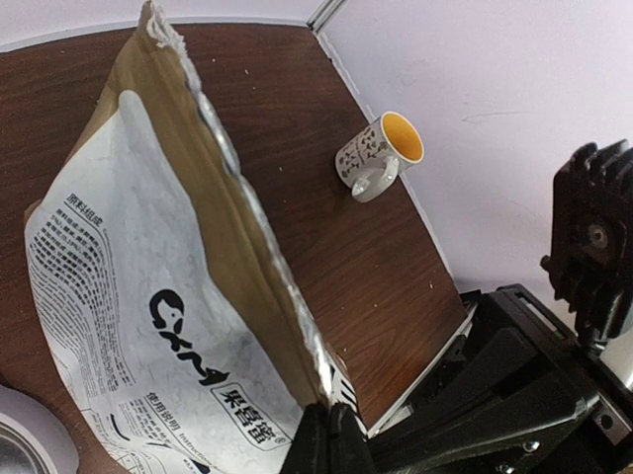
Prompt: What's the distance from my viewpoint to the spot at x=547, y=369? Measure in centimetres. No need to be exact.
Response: About 10cm

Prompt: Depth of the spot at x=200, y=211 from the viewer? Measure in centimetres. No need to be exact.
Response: About 10cm

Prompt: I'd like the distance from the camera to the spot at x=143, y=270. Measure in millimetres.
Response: About 112mm

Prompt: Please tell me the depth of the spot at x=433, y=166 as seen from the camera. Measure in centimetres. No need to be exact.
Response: About 62cm

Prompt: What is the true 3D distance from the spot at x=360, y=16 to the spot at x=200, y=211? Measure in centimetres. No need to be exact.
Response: About 70cm

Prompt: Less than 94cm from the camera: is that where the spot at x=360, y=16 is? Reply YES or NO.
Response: YES

